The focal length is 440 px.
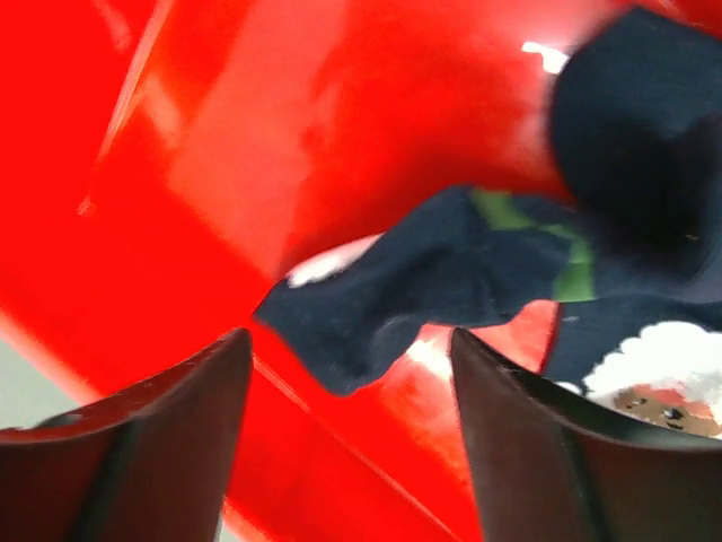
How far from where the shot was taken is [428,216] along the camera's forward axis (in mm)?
175

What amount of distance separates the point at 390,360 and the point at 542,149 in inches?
4.44

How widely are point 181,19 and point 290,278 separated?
5.03 inches

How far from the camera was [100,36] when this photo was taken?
0.603 feet

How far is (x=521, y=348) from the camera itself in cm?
21.2

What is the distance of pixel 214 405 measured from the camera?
0.355 feet

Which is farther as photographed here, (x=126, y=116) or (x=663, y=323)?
(x=126, y=116)

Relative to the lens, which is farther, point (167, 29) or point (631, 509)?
point (167, 29)

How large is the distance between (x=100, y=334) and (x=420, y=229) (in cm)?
16.6

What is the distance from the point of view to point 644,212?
0.159 meters

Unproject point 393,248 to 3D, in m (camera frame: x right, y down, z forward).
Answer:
(0.013, -0.011, 0.185)

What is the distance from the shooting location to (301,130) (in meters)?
0.204

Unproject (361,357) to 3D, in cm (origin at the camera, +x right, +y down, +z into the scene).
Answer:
(0.0, 3.8, 20.6)

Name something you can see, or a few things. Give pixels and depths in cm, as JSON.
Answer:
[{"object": "navy sock", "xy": [372, 299], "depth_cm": 19.6}]

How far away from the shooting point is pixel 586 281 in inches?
6.56

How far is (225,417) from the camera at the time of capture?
4.60 inches

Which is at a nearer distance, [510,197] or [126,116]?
[510,197]

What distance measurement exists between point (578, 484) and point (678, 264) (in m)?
0.117
